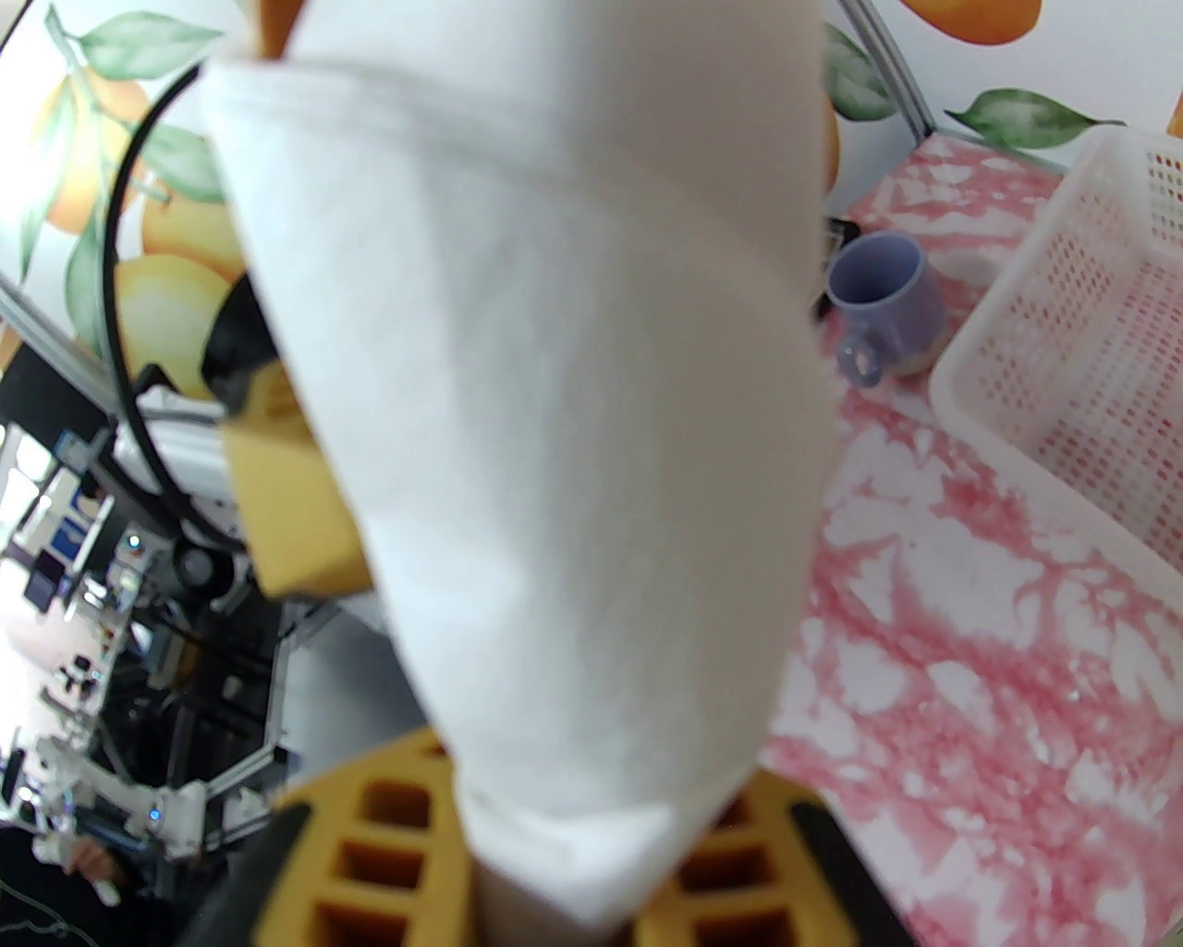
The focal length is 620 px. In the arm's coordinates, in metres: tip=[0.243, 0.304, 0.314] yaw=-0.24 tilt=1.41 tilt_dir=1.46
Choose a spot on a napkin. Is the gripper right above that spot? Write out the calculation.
Napkin: at (531, 231)
Spot straight below the gripper: (904, 858)
Error right in the image ≈ 0.048 m (as if seen from straight overhead; perspective puts the point's pixel left of the landing spot)
Error up in the image ≈ 0.001 m
Image right, in the arm's axes = (cos(yaw), sin(yaw)) = (cos(-0.24), sin(-0.24)) = (0.971, -0.238)
Image up, in the arm's axes = (-sin(yaw), cos(yaw)) = (0.238, 0.971)
Move = error right · image right + error up · image up = 0.048 · (0.971, -0.238) + 0.001 · (0.238, 0.971) = (0.047, -0.010) m
New position = tip + move = (0.243, 0.304) + (0.047, -0.010) = (0.290, 0.294) m
Length of the move = √(0.047² + (-0.010)²) = 0.048 m
Lined up (within 0.02 m)? 0.048 ≥ 0.02, so no
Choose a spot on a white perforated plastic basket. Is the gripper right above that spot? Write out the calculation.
White perforated plastic basket: at (1057, 379)
Spot straight below the gripper: (904, 858)
Error right in the image ≈ 0.233 m
Error up in the image ≈ 0.242 m
Image right, in the arm's axes = (cos(yaw), sin(yaw)) = (cos(-0.24), sin(-0.24)) = (0.971, -0.238)
Image up, in the arm's axes = (-sin(yaw), cos(yaw)) = (0.238, 0.971)
Move = error right · image right + error up · image up = 0.233 · (0.971, -0.238) + 0.242 · (0.238, 0.971) = (0.284, 0.180) m
New position = tip + move = (0.243, 0.304) + (0.284, 0.180) = (0.527, 0.484) m
Length of the move = √(0.284² + 0.180²) = 0.336 m
Lined up (within 0.02 m)? 0.336 ≥ 0.02, so no
